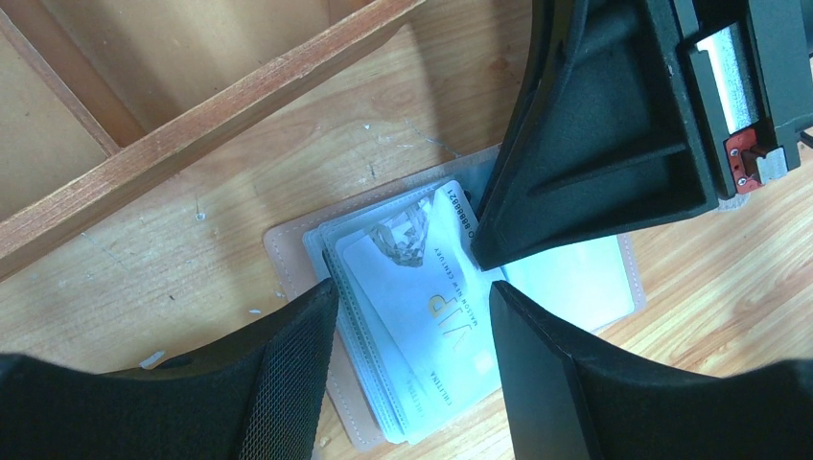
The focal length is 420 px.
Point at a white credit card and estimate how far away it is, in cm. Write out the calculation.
Pixel: (422, 280)
Opposite edges: (391, 334), (497, 269)
Apparent size = sqrt((497 - 391)**2 + (334 - 269)**2) = 124 px
True size ~ 5.1 cm
Depth = focal length * true size / apparent size = 420 * 5.1 / 124 = 17.3 cm
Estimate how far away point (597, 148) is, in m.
0.132
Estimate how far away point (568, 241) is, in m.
0.147
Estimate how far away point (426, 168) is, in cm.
17.1
